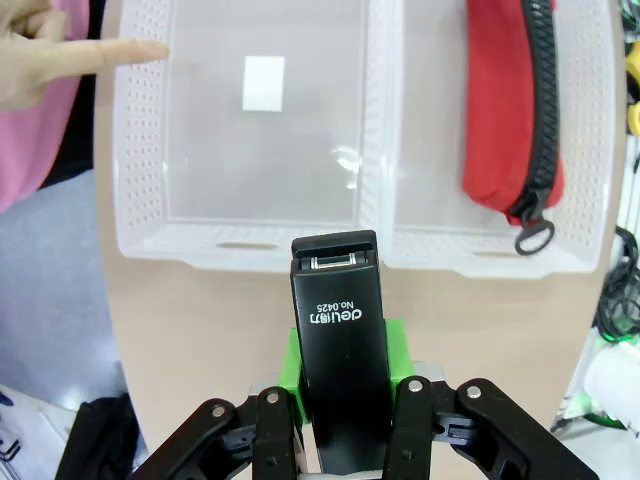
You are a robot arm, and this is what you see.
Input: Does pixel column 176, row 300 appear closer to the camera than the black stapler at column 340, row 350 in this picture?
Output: nope
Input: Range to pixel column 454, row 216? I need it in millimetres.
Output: 337 mm
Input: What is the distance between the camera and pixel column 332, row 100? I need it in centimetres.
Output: 30.9 cm
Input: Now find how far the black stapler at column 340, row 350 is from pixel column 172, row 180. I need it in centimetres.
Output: 27.9 cm
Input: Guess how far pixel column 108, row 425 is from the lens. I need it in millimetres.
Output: 1289 mm
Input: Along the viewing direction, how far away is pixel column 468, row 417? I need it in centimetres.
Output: 9.2 cm
